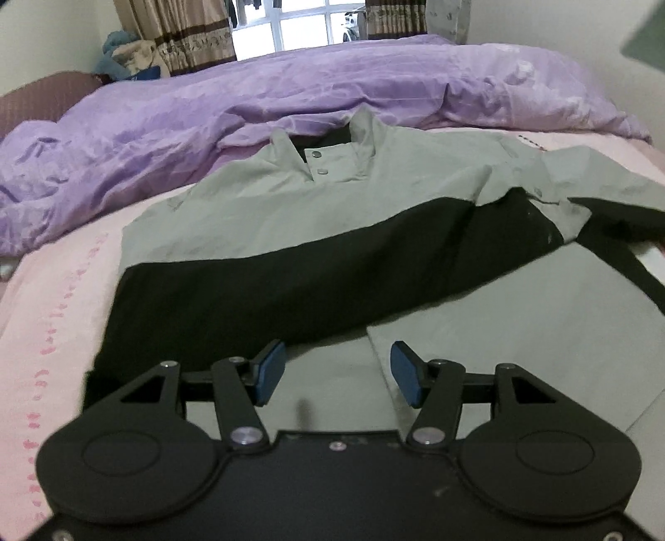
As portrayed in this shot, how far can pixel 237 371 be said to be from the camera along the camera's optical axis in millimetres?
96

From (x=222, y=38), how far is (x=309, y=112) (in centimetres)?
194.7

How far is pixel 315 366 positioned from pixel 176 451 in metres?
0.152

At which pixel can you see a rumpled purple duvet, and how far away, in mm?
(208, 108), 522 mm

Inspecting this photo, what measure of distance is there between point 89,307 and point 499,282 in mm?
411

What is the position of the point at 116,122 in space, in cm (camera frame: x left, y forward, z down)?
(53.9, 54.0, -35.9)

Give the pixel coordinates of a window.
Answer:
[290, 25]

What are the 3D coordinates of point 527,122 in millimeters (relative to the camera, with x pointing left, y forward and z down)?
(-331, 429, -261)

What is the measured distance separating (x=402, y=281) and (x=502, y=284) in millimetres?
85

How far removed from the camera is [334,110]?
440 mm

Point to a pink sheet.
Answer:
[54,300]

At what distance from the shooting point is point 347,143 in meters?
0.378

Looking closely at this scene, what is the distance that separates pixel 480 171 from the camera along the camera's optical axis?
0.983 feet

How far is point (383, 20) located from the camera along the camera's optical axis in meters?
1.736

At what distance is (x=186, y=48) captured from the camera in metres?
1.495

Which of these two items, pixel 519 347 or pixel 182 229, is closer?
pixel 519 347

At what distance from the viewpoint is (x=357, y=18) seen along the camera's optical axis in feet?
6.691

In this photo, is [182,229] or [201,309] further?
[182,229]

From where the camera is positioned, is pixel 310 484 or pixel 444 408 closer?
pixel 310 484

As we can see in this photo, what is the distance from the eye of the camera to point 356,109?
0.441 metres
